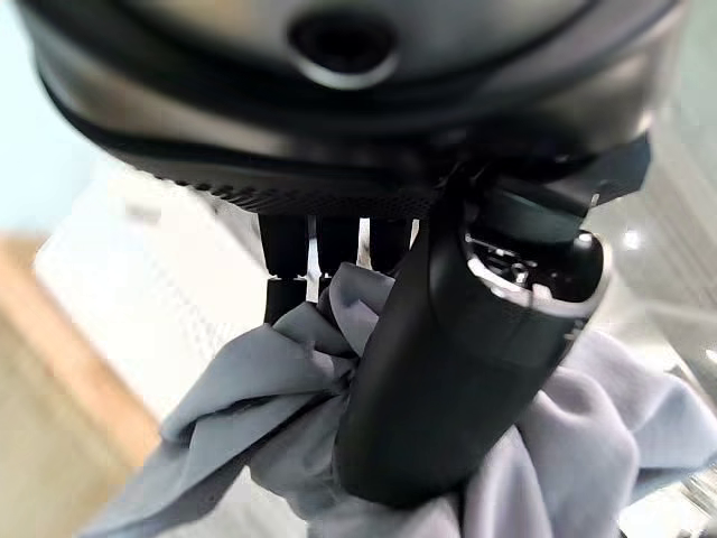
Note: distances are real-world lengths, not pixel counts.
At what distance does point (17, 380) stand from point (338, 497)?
536 millimetres

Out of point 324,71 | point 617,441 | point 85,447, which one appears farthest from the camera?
point 85,447

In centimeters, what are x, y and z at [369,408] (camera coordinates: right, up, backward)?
(-0.1, -2.9, -8.0)

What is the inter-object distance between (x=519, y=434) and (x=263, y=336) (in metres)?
0.073

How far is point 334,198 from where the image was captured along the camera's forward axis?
3.36 inches

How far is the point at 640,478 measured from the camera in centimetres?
8.7

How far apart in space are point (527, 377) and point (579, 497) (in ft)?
0.125

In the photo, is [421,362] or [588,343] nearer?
[421,362]

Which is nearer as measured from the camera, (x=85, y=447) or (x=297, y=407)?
(x=297, y=407)

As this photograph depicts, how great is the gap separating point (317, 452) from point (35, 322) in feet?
1.640

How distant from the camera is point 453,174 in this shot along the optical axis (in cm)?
6.5

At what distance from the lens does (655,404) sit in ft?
0.293

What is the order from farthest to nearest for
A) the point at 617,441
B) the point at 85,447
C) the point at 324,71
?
the point at 85,447 → the point at 617,441 → the point at 324,71

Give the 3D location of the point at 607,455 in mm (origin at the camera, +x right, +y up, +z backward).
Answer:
(54, -40, -79)

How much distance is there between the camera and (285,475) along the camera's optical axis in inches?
3.83

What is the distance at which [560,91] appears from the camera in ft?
0.162

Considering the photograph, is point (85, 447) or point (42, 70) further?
point (85, 447)

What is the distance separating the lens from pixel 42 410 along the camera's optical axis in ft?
1.353

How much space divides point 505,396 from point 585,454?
32 millimetres

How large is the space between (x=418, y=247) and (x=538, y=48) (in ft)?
0.115

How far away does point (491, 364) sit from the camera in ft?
0.207

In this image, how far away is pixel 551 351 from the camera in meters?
0.062

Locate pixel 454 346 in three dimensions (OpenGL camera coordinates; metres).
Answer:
(0.015, -0.012, -0.063)
